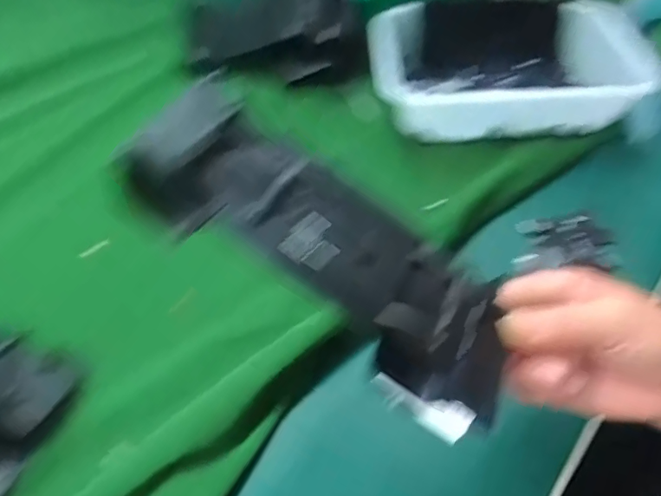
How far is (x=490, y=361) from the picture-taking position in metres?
0.241

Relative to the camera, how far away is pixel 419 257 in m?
0.239

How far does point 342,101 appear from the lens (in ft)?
1.737

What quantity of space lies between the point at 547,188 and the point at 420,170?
0.125 m

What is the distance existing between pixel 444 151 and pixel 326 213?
31.1 cm

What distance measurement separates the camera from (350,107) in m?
0.527

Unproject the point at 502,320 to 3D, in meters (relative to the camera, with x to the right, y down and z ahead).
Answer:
(0.086, 0.036, 0.249)

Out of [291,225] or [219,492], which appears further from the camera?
[219,492]

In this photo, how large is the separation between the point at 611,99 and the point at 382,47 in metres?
0.212

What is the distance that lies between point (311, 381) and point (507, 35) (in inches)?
19.59

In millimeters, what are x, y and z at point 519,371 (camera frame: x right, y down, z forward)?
(94, 61, 249)

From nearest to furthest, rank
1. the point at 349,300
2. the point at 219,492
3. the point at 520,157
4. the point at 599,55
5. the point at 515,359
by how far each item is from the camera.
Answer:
the point at 349,300 → the point at 515,359 → the point at 219,492 → the point at 520,157 → the point at 599,55

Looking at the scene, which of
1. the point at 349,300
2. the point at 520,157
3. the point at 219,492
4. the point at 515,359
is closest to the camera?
the point at 349,300

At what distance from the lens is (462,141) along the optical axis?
500 millimetres

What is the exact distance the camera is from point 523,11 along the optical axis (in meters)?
0.530

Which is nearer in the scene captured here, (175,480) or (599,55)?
(175,480)

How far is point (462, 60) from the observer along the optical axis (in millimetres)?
696

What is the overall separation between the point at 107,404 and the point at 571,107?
442mm

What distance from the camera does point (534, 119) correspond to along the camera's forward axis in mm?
447

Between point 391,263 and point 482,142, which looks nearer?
point 391,263

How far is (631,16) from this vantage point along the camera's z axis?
1.873 ft

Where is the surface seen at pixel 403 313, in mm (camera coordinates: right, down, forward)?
(31, 28, 214)

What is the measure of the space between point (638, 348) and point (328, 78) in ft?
1.514
